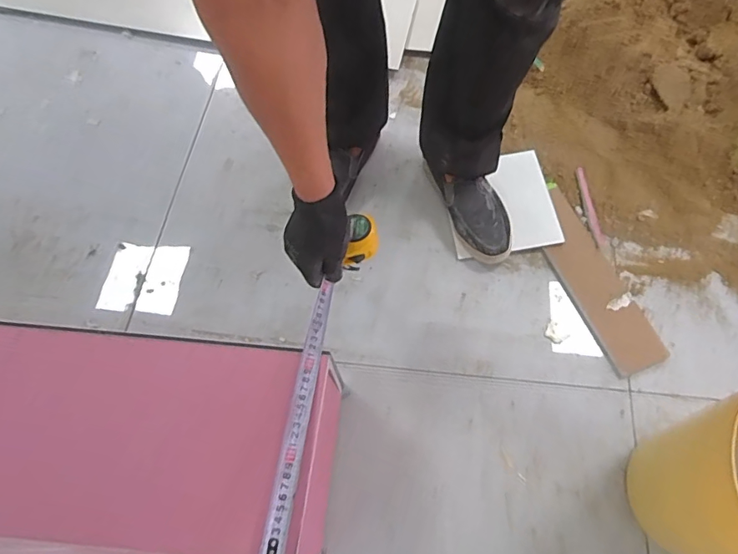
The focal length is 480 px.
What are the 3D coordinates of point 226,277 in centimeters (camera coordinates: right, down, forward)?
(-23.3, 0.0, 81.6)

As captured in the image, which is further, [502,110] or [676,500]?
[502,110]

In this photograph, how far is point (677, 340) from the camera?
0.73 metres

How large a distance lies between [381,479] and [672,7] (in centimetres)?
107.6

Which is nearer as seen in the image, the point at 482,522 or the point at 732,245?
the point at 482,522

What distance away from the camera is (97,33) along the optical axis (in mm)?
1050

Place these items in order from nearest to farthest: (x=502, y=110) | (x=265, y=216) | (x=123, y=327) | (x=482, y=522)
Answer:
(x=482, y=522), (x=502, y=110), (x=123, y=327), (x=265, y=216)

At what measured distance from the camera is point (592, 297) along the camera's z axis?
76.5cm

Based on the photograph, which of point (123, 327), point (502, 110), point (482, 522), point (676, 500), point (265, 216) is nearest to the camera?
point (676, 500)

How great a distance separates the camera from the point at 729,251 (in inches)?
31.06

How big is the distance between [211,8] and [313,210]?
22.2cm

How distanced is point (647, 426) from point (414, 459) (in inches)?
13.73

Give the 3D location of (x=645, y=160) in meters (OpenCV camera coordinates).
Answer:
(0.517, -0.216, 0.845)

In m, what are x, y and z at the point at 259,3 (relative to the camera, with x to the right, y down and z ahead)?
(-0.073, -0.184, 0.322)

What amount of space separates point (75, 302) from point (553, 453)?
761 millimetres

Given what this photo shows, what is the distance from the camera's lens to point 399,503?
0.65 metres

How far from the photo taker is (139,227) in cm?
85.3

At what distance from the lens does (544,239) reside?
802mm

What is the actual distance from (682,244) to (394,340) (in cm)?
53.4

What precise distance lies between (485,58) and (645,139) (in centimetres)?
42.0

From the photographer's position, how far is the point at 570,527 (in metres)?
0.63

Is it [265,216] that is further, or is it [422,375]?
[265,216]

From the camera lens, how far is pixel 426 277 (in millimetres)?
799
